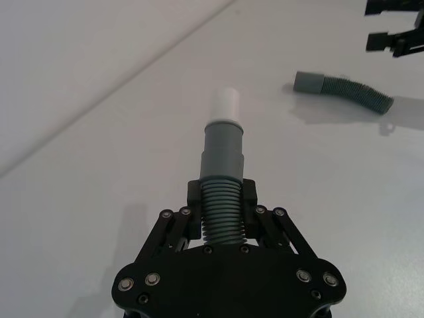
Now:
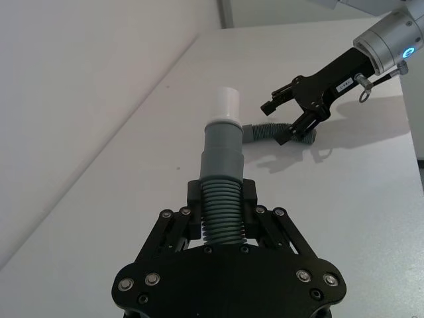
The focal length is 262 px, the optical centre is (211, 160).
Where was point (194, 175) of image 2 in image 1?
[252, 109]
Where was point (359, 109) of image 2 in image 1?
out of view
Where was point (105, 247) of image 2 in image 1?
[149, 152]
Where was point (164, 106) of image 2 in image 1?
[235, 31]
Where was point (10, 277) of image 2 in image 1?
[60, 153]
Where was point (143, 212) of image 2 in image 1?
[193, 130]
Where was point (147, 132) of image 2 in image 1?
[211, 53]
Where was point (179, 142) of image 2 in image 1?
[243, 72]
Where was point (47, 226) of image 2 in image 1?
[97, 117]
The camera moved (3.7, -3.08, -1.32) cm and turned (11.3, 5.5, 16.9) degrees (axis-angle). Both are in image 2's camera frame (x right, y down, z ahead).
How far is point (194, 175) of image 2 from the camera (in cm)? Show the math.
Match in image 1: (252, 109)
Lens distortion: small
Corrected for the turn = (252, 109) rotated by (-11.3, -5.5, -16.9) degrees = (218, 155)
Disparity in x = 218 - 194 = 24 px
Pixels from centre = 218 - 211 = 7 px
Depth = (focal length × move right - pixels from centre × move ahead) / disparity = (262 × 3.7 - 7 × (-1.32)) / 24 = (969.4 - (-9.24)) / 24 = 978.64 / 24 = 40.8 cm
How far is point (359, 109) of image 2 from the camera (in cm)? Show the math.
Match in image 1: out of view, so can't triangulate
Depth ≈ 47.0 cm
